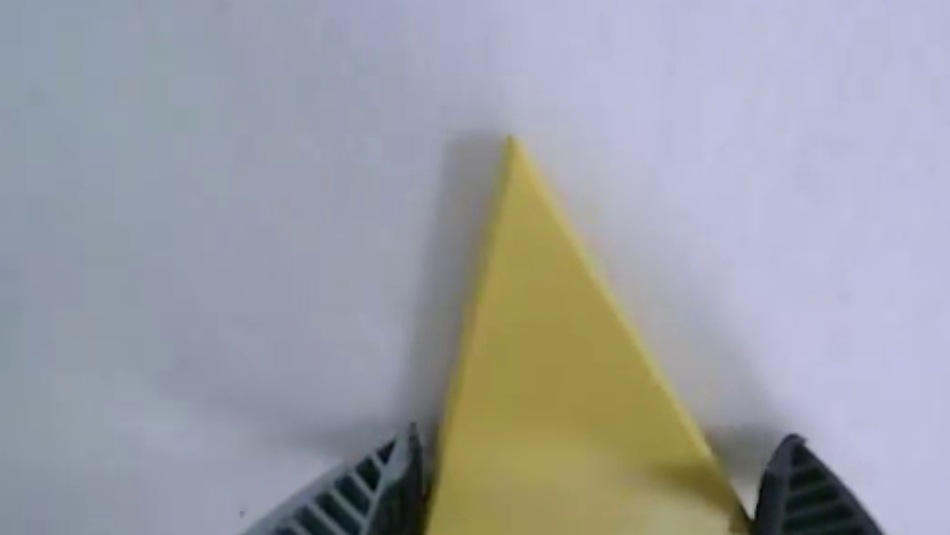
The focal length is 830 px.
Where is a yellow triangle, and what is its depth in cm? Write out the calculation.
Position in the image: (585, 504)
Edges: (441, 439), (739, 502)
Size in pixels = √((739 − 441)² + (502 − 439)²) = 305 px
Real size ≈ 4.2 cm
Distance from the camera = focal length × real size ÷ size in pixels = 830 × 4.2 ÷ 305 = 11.4 cm
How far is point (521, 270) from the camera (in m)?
0.11
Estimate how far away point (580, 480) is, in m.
0.12
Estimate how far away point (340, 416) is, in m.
0.12
